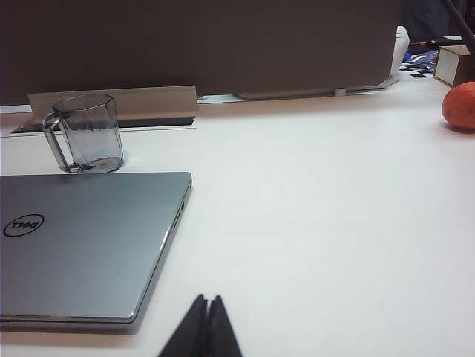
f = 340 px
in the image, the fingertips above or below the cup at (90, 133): below
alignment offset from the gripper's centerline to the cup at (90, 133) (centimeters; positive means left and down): 20.7, 11.1
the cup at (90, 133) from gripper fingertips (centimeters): 43.2
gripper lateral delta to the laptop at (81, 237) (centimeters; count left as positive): 15.8
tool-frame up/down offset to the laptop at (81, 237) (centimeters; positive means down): 15.0
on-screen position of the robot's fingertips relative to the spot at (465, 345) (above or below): above
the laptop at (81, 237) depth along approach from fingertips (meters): 0.196
